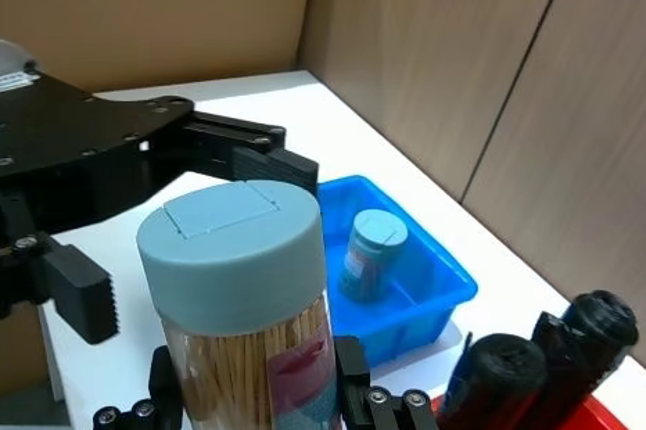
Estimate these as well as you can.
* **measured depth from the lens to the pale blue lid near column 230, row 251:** 12 centimetres
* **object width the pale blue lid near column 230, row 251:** 4 centimetres
